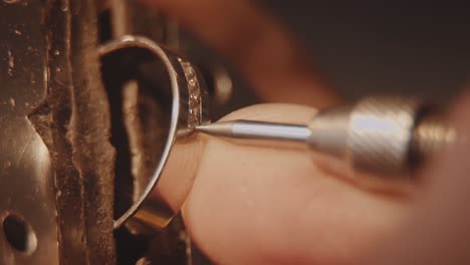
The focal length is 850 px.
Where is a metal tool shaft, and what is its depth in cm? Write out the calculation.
Position in the image: (359, 134)
Endpoints: (196, 127), (455, 136)
Span in pixels = sqrt((455 - 196)^2 + (136 - 127)^2) = 259 px
Real span ≈ 2.5 cm
Distance from the camera = focal length * real span / span in pixels = 850 * 2.5 / 259 = 8.2 cm
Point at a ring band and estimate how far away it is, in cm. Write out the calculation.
Position in the image: (175, 142)
Endpoints: (165, 226), (171, 51)
Span in pixels = sqrt((171 - 165)^2 + (226 - 51)^2) = 175 px
Real span ≈ 2.0 cm
Distance from the camera = focal length * real span / span in pixels = 850 * 2.0 / 175 = 9.7 cm
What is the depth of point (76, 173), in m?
0.10
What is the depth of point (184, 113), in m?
0.10
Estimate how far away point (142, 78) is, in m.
0.11
